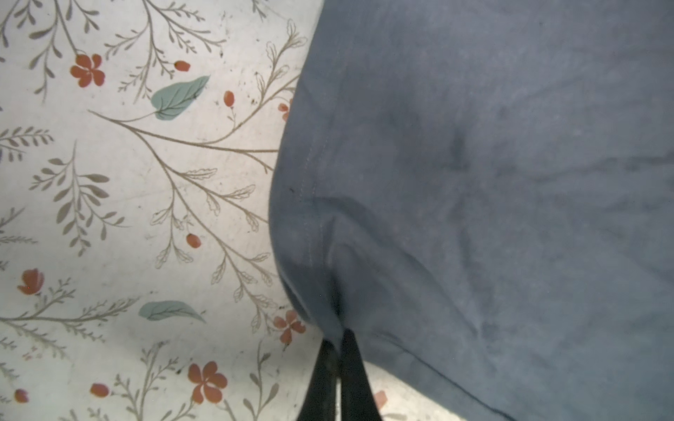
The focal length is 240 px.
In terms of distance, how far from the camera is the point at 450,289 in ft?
0.370

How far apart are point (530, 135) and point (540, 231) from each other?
4.6 centimetres

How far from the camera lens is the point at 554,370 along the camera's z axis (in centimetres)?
10.9

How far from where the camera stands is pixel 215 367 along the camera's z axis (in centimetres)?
11.4

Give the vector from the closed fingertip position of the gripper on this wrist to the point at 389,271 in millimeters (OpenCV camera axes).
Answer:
(26, -24, 20)

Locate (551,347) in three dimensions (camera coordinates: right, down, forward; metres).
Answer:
(0.099, 0.059, 0.109)

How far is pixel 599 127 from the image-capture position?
4.78 inches

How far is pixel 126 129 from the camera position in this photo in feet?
0.406

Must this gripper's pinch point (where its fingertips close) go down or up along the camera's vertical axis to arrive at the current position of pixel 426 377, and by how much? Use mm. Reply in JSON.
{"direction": "down", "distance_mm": 24}

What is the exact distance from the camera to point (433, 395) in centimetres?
11.2

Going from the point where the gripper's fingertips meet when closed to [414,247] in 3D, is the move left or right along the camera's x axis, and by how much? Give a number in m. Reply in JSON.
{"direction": "right", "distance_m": 0.038}

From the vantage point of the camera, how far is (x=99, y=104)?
0.125 metres

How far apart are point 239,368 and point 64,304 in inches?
3.62

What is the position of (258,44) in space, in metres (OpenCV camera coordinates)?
(-0.043, -0.085, 0.128)

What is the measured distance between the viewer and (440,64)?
0.125 metres

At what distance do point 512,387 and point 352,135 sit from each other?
0.442 ft

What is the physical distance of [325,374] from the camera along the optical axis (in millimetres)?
71

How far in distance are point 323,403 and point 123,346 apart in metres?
0.115

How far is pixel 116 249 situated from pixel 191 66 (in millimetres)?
97

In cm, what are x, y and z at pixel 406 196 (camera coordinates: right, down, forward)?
(3.4, -0.6, 11.7)

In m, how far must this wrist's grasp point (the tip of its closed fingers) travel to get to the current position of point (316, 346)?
0.026

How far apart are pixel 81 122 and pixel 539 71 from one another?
0.242m
